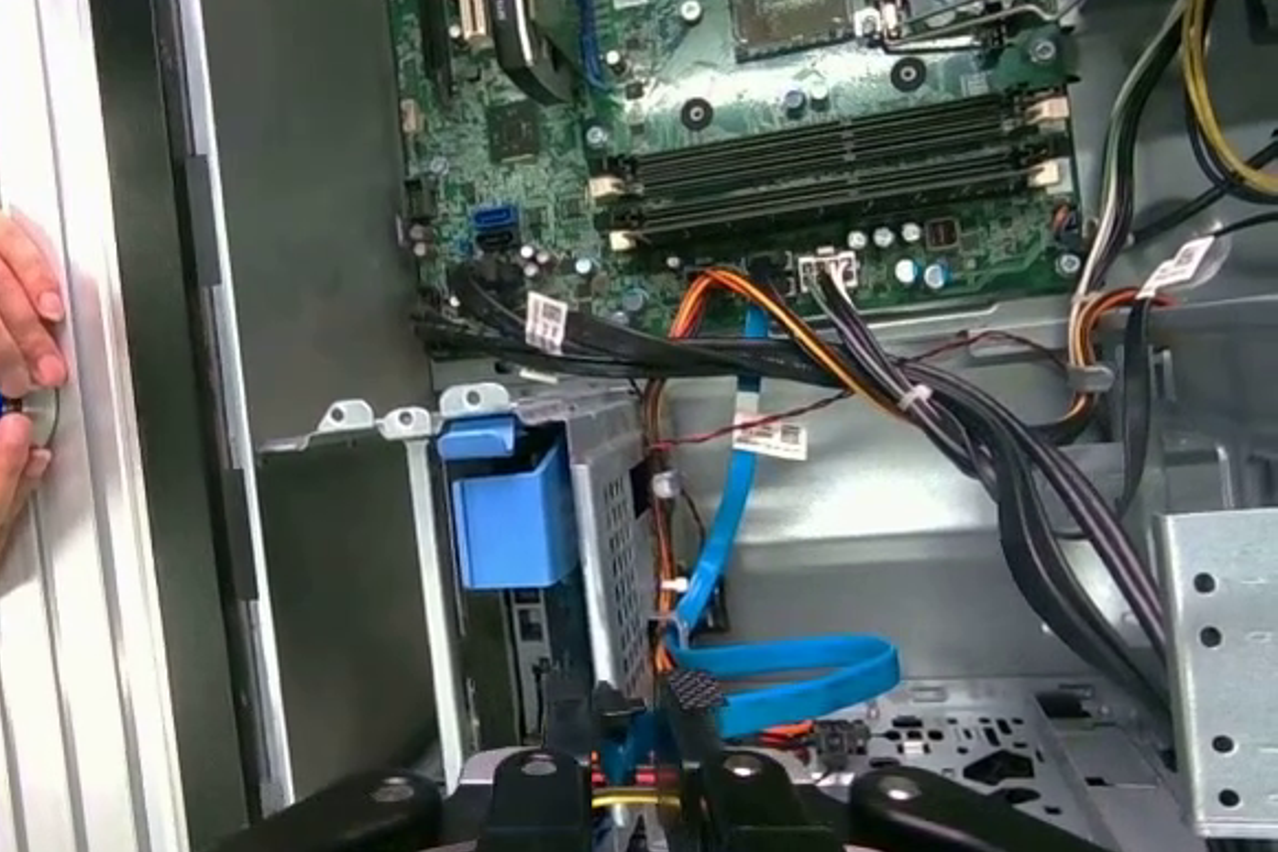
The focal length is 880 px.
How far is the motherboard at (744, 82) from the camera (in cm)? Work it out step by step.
Real span: about 24.7 cm
Edges: (401, 82), (1067, 82)
Apparent span = 1067 - 401 = 666 px
Depth = focal length * real span / apparent span = 880 * 24.7 / 666 = 32.6 cm
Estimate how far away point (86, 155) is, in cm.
43.1
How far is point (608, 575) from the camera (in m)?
0.22
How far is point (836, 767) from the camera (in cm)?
28.6
